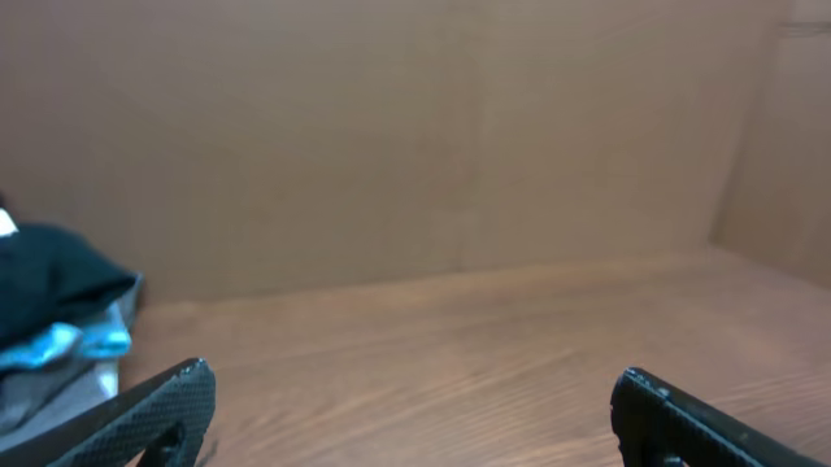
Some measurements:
Q1. Under 100 centimetres from my fingertips to the cloth at 61,283?
A1. Yes.

